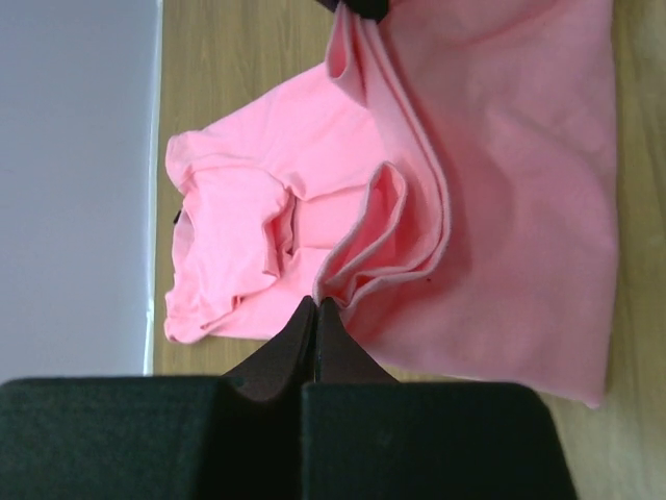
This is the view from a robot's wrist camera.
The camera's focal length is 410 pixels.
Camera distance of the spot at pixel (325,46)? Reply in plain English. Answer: Around 13.7 inches.
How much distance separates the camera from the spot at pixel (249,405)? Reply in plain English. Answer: 1.7 inches.
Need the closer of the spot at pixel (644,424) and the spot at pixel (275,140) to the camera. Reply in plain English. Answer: The spot at pixel (644,424) is closer to the camera.
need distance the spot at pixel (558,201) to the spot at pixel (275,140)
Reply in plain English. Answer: Approximately 10.4 inches.
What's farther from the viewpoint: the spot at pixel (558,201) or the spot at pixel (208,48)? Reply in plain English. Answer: I think the spot at pixel (208,48).
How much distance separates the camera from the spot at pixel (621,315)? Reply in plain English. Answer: I'd say 7.3 inches.
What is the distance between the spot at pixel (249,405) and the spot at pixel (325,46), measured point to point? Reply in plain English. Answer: I'd say 14.3 inches.
